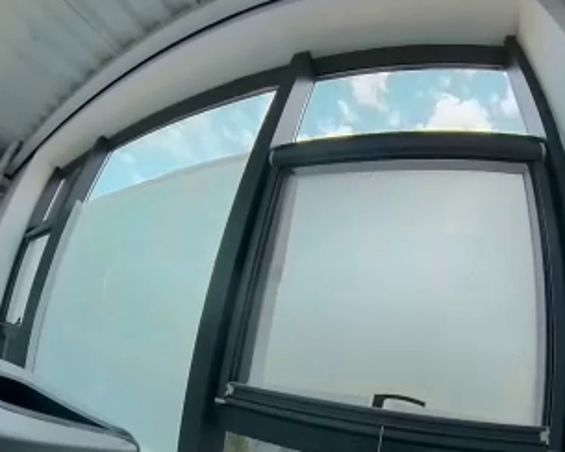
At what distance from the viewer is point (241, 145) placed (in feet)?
4.077

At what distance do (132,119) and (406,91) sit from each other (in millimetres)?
1682

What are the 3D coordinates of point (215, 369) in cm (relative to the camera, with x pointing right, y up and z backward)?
(-19.6, -37.8, -69.7)

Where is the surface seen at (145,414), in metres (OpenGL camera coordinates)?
(-0.533, -0.635, -0.834)

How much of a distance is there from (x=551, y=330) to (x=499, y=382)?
0.568ft

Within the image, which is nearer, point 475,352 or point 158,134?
point 475,352

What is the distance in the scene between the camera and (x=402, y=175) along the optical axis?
0.859 meters

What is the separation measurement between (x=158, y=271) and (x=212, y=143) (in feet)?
2.072

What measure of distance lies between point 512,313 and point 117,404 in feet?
4.616

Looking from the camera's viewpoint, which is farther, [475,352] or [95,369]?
[95,369]

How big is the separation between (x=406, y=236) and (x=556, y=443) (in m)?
0.634

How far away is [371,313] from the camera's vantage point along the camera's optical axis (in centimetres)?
66.6

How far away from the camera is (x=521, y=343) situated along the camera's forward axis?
467 mm

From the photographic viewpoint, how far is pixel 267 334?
0.761 m

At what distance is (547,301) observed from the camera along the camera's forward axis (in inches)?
18.36

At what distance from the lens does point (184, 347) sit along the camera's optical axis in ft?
2.843

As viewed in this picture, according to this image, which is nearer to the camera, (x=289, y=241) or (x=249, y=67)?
(x=289, y=241)

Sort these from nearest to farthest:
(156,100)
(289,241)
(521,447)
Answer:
(521,447) < (289,241) < (156,100)

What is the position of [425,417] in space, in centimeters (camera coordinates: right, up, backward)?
(29.8, -39.0, -44.1)

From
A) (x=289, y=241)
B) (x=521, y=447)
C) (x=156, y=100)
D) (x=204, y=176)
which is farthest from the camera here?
(x=156, y=100)

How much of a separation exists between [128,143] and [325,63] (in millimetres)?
1378

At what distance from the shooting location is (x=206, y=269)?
3.191 ft

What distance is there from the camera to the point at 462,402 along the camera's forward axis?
17.98 inches
